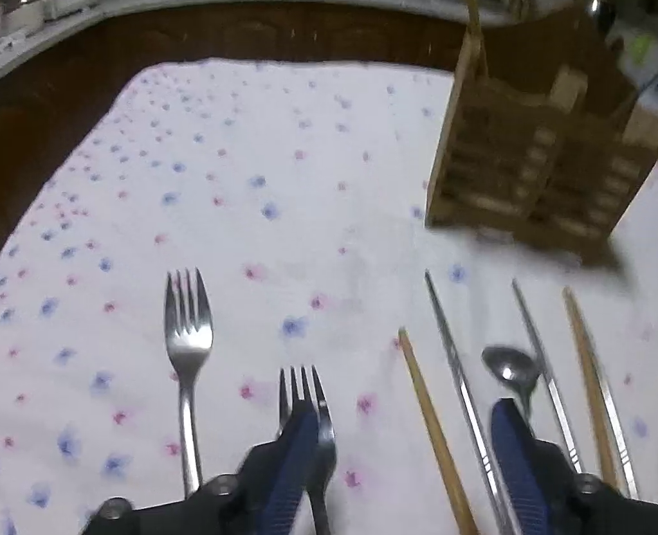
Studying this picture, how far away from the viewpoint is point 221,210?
319mm

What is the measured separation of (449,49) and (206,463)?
1.321m

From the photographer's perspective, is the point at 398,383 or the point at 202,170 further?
the point at 202,170

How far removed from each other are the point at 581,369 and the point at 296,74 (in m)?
0.521

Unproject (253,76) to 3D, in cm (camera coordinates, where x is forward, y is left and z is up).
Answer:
(53.4, 11.8, 27.8)

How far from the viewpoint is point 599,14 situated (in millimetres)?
1100

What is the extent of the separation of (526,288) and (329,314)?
0.150m

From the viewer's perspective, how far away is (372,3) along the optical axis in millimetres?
1060

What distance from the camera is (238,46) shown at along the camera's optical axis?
1.173 metres

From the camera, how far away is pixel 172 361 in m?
0.214

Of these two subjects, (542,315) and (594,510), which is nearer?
(594,510)

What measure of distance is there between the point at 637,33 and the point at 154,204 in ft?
6.096

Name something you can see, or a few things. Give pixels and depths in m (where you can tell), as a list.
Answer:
- floral-clothed desk (271, 137): 0.412 m
- fork (325, 450)

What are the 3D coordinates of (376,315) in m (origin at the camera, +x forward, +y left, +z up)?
(0.248, -0.030, -0.030)

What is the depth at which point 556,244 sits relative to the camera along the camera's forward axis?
296 millimetres

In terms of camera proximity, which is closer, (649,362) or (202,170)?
(649,362)

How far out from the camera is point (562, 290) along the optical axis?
27.6cm

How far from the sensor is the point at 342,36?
3.721 feet
